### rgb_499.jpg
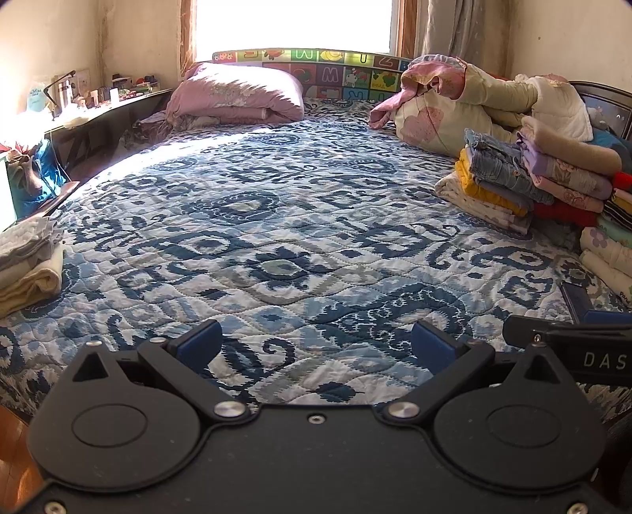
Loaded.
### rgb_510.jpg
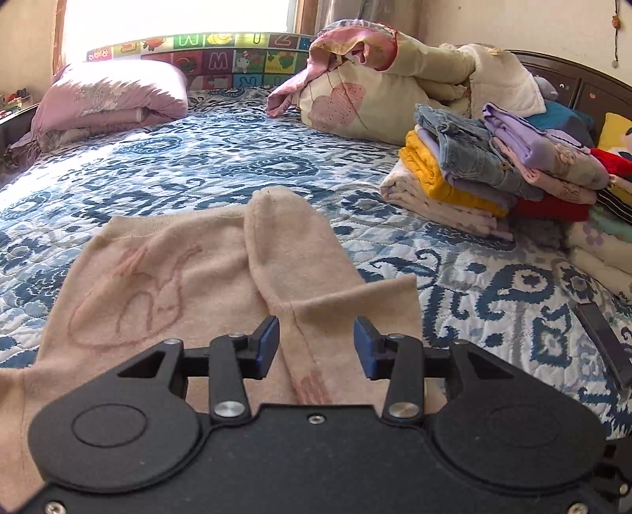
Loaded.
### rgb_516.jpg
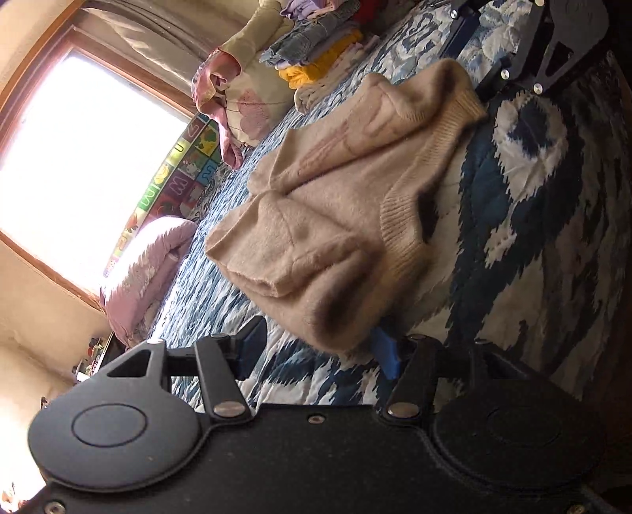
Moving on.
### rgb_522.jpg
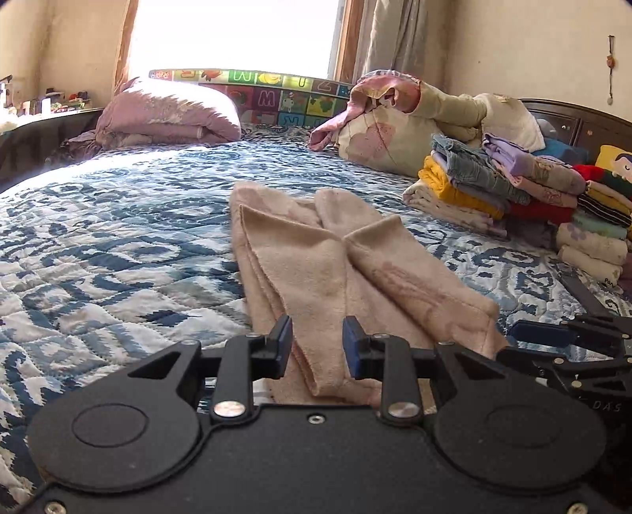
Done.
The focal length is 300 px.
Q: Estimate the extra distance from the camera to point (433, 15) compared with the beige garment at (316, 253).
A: 46.7 inches.
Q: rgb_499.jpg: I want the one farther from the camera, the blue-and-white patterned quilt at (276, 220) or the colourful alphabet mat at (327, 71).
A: The colourful alphabet mat.
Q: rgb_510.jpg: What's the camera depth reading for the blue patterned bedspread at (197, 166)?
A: 22.3 inches.
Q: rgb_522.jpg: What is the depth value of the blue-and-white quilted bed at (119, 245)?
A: 11.7 inches.
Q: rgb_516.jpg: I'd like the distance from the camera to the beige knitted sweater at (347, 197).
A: 7.6 inches.
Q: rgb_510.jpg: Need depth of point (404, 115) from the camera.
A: 30.0 inches.
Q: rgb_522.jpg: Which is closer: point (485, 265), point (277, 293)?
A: Point (277, 293).
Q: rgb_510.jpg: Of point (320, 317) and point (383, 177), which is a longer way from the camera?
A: Point (383, 177).
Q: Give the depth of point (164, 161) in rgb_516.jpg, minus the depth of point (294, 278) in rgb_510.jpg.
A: 51.2 inches.
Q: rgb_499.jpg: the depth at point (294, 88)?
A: 53.3 inches.
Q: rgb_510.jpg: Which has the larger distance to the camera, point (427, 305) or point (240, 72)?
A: Point (240, 72).
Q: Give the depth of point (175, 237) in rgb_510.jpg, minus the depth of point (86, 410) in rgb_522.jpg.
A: 10.6 inches.
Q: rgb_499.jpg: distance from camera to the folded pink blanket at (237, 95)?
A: 46.0 inches.
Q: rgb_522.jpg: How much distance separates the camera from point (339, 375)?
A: 6.6 inches.
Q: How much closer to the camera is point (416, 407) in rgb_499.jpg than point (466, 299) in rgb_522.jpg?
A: 7.4 inches.
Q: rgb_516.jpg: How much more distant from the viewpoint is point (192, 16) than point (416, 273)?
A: 51.7 inches.
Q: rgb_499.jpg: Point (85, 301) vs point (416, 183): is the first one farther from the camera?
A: No.
